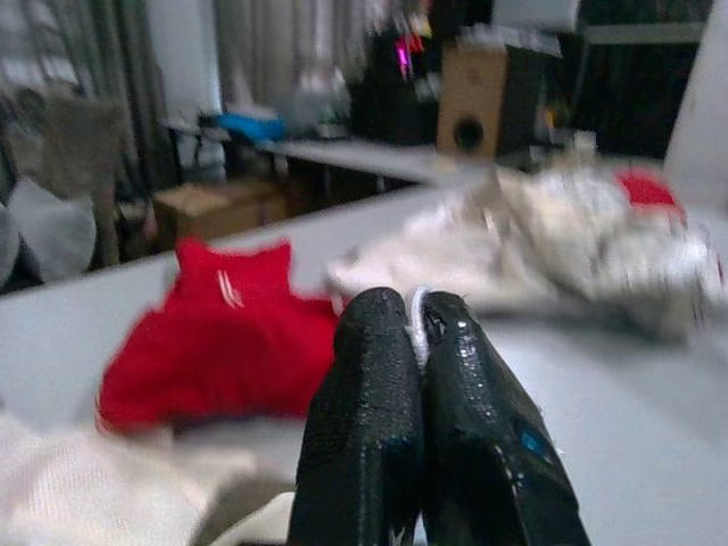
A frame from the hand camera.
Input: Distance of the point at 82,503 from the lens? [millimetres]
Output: 246 millimetres.
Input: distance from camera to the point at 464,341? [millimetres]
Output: 73 millimetres.
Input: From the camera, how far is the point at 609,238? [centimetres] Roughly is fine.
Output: 53 centimetres.
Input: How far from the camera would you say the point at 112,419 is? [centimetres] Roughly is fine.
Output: 31 centimetres.
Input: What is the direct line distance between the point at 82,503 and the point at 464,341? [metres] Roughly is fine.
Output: 0.26 metres.
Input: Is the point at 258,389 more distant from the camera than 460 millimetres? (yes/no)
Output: No.
